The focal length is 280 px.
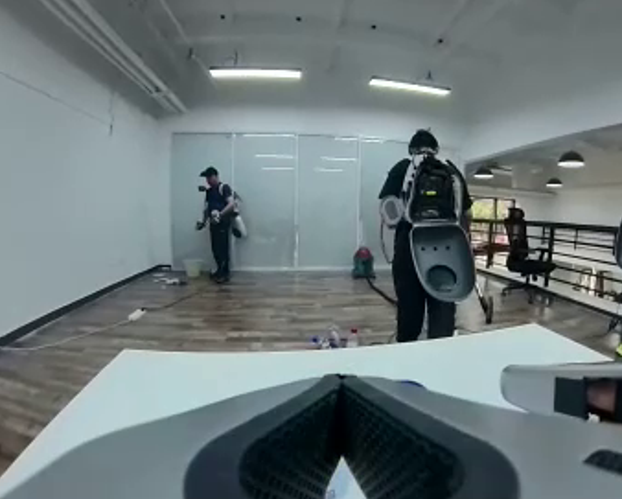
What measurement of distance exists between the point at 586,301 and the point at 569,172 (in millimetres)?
3299

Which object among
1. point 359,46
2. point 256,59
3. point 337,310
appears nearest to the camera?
point 337,310

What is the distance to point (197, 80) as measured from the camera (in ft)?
14.066

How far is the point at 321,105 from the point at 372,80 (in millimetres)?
1347

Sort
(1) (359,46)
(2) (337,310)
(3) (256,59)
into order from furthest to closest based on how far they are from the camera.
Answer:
(3) (256,59) → (1) (359,46) → (2) (337,310)

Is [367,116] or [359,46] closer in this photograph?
[359,46]

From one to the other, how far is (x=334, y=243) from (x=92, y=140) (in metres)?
3.793

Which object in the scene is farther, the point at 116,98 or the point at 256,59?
the point at 256,59

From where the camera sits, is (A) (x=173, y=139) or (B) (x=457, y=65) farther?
(A) (x=173, y=139)

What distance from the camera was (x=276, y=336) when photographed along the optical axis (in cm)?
221.2

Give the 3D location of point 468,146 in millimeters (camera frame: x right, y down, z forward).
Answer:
(2988, -1984, 4632)

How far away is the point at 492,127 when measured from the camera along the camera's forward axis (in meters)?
3.918

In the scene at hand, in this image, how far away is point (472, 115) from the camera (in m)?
4.418

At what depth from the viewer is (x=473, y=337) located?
1.681 ft

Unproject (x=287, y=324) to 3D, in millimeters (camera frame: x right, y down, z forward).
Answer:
(-209, 673, 2434)

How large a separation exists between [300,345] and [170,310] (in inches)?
59.86

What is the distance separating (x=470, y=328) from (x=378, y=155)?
340.2 cm

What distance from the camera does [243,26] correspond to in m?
3.216

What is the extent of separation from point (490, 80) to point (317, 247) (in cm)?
425.7

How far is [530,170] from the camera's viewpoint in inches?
180.28

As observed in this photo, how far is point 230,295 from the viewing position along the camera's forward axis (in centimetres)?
326.0

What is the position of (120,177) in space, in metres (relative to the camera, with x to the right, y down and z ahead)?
(-2.577, -0.949, 3.327)

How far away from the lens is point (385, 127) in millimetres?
4588
